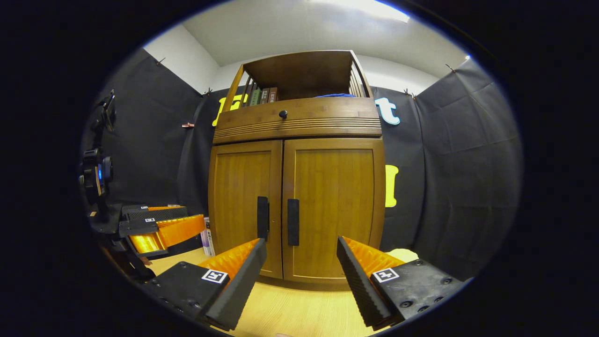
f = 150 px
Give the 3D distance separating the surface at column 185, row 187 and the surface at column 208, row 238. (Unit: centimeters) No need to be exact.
53 centimeters
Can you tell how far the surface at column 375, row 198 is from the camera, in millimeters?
354 millimeters
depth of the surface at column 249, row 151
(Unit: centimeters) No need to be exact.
44 centimeters
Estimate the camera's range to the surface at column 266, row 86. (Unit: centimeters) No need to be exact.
82 centimeters
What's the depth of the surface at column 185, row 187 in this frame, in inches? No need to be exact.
33 inches
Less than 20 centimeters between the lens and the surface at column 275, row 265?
nope
